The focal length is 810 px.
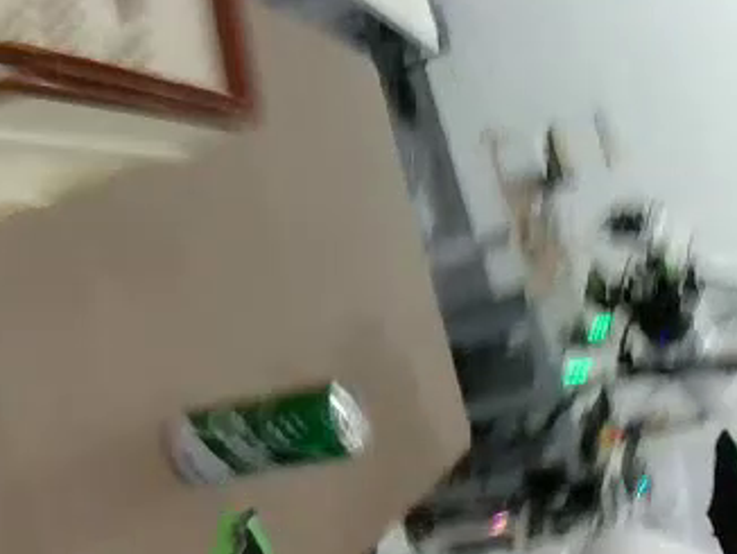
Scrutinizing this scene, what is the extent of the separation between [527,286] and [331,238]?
1802 mm

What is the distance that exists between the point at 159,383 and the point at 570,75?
158.81 inches

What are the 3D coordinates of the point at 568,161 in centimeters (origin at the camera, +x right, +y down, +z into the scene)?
(75.4, -44.0, 301.0)

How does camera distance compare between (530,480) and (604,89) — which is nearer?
(530,480)

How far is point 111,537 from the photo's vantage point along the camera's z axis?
47.3 centimetres

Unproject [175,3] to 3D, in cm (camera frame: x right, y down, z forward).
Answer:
(-8.9, -12.2, 34.8)

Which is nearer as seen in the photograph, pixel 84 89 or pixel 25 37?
pixel 84 89

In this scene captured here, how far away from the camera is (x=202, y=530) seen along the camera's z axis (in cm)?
55.7

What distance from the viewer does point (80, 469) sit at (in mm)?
466

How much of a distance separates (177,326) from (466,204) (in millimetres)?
4075

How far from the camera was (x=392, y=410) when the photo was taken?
3.028 ft

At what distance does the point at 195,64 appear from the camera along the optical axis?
0.34 m

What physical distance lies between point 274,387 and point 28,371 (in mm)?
285

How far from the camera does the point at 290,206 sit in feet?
2.67

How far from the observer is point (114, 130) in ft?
0.94

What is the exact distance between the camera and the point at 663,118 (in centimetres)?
401.2

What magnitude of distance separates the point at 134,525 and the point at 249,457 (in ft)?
0.29

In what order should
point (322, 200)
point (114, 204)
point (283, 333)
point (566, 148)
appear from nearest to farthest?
point (114, 204)
point (283, 333)
point (322, 200)
point (566, 148)

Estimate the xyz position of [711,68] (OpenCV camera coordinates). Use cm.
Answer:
(175.5, -108.8, 387.4)

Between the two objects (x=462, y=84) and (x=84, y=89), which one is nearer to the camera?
(x=84, y=89)

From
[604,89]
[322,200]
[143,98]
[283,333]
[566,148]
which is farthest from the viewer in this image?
[604,89]

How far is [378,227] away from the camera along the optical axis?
1027mm

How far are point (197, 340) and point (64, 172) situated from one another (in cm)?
29.5
